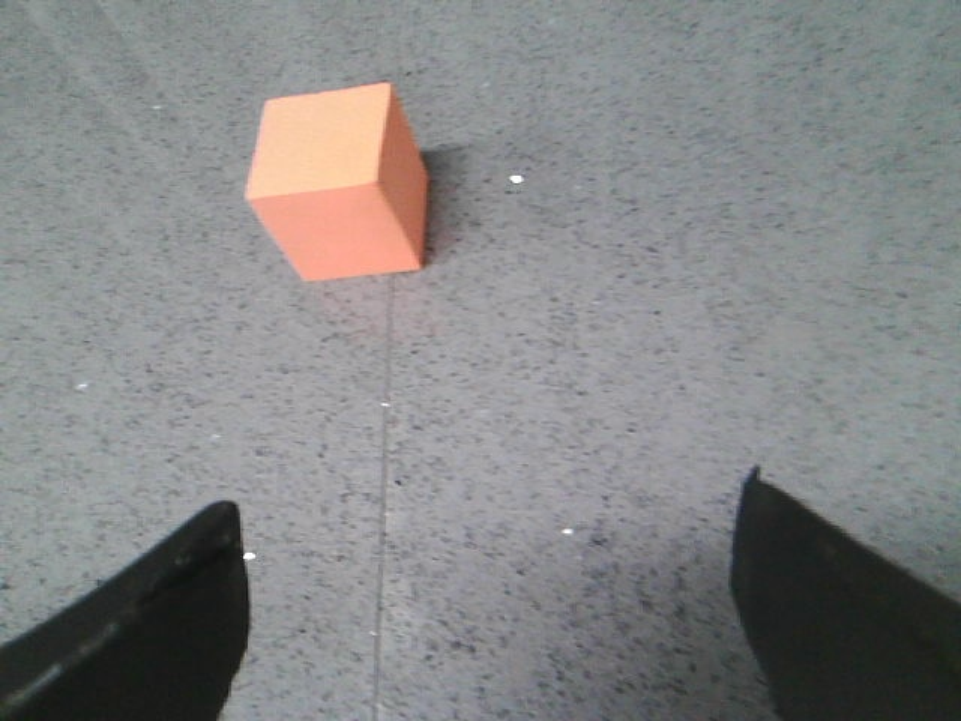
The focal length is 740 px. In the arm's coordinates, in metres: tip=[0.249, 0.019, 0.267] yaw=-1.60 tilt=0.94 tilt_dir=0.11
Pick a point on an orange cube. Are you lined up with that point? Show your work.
Orange cube: pixel (338, 173)
Going straight down, the gripper lands at: (586, 690)
Offset right in the image ~ -0.081 m
Offset up in the image ~ 0.194 m
Image right, in the arm's axes = (cos(yaw), sin(yaw)) = (cos(-1.60), sin(-1.60)) = (-0.029, -1.000)
Image up, in the arm's axes = (-sin(yaw), cos(yaw)) = (1.000, -0.029)
Move = offset right * image right + offset up * image up = -0.081 * (-0.029, -1.000) + 0.194 * (1.000, -0.029) = (0.196, 0.075) m
Goal = tip + move = (0.249, 0.019) + (0.196, 0.075) = (0.445, 0.094) m
Distance to move = sqrt(0.196**2 + 0.075**2) = 0.210 m
Lined up (within 0.02 m)? 0.210 >= 0.02, so no
